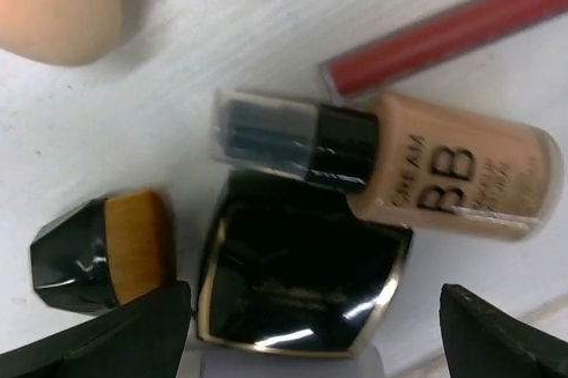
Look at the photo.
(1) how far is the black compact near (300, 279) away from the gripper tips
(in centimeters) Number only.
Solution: 0.7
